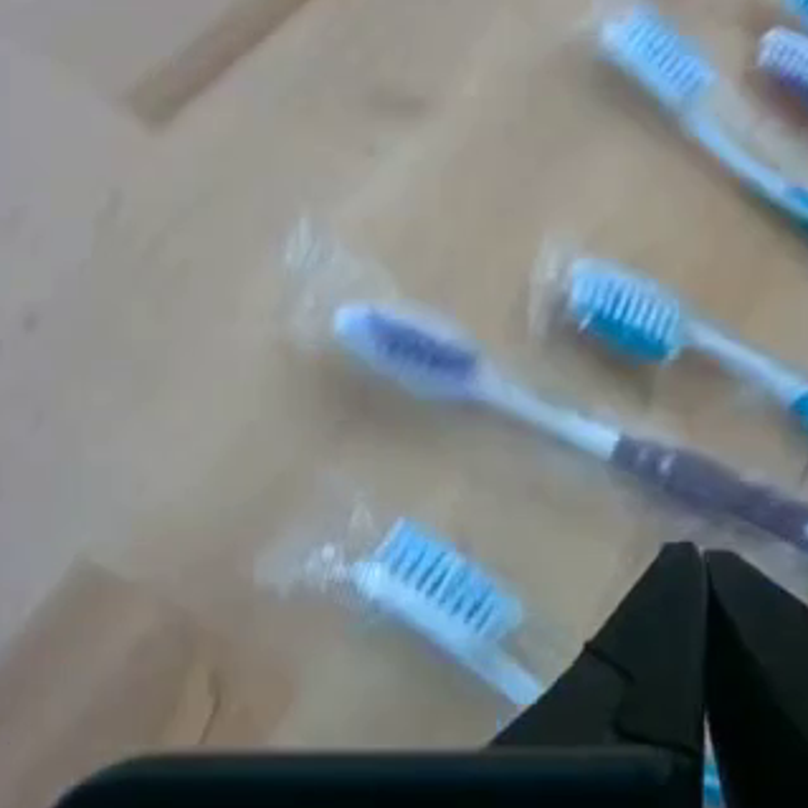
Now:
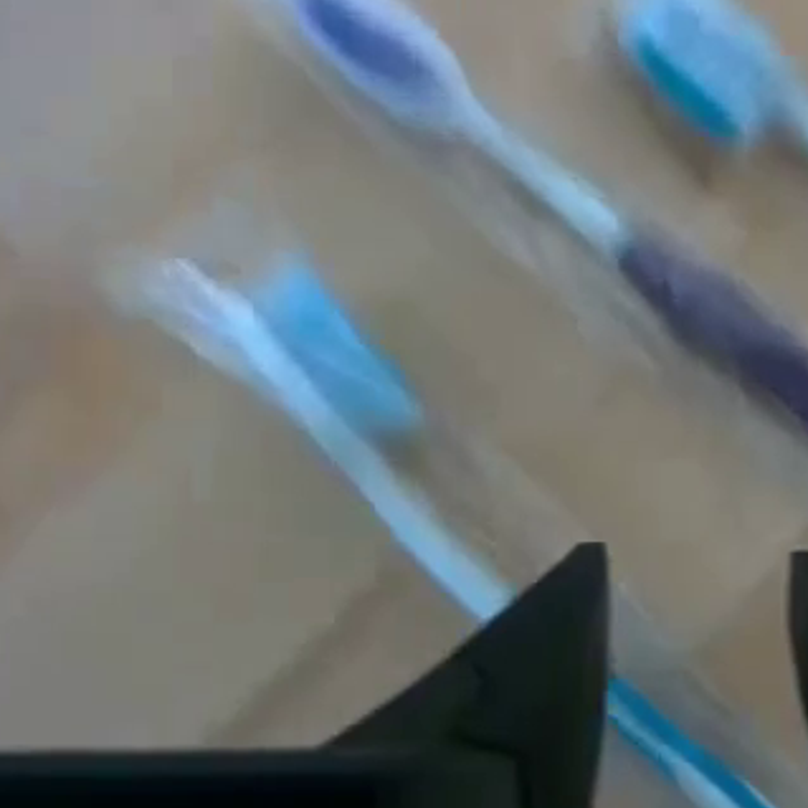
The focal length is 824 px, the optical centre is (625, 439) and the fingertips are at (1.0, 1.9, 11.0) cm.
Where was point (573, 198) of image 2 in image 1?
[579, 428]
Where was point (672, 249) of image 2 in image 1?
[653, 445]
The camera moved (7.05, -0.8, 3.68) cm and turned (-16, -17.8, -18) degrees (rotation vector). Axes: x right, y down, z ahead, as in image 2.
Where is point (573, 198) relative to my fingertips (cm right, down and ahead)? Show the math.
In image 1: (579, 428)
Lens distortion: small
Corrected for the turn = (579, 428) rotated by (16, 17.8, 18) degrees = (886, 216)
Disparity in x = 886 − 573 = 313 px
Pixels from centre = 886 − 625 = 261 px
Depth = (focal length × move right − pixels from centre × move ahead) / disparity = (824 × 7.05 − 261 × 3.68) / 313 = (5809.2 − 960.48) / 313 = 4848.72 / 313 = 15.5 cm
Right of the camera = (x − centre x) × depth / focal length = (573 − 625) × 15.5 / 824 = -1.0 cm
Down from the camera = (y − centre y) × depth / focal length = (198 − 439) × 15.5 / 824 = -4.5 cm
From the fingertips = (right, down, depth) − fingertips = (-1.0, -4.5, 15.5) − (1.0, 1.9, 11.0) = (-2.0, -6.4, 4.5) cm
Between the fingers? no
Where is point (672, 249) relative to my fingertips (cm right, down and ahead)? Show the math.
In image 1: (653, 445)
Lens distortion: small
Corrected for the turn = (653, 445) rotated by (16, 17.8, 18) degrees = (959, 257)
Disparity in x = 959 − 672 = 287 px
Pixels from centre = 959 − 625 = 334 px
Depth = (focal length × move right − pixels from centre × move ahead) / disparity = (824 × 7.05 − 334 × 3.68) / 287 = (5809.2 − 1229.12) / 287 = 4580.08 / 287 = 16.0 cm
Right of the camera = (x − centre x) × depth / focal length = (672 − 625) × 16.0 / 824 = 0.9 cm
Down from the camera = (y − centre y) × depth / focal length = (249 − 439) × 16.0 / 824 = -3.7 cm
From the fingertips = (right, down, depth) − fingertips = (0.9, -3.7, 16.0) − (1.0, 1.9, 11.0) = (-0.1, -5.6, 5.0) cm
Between the fingers? no
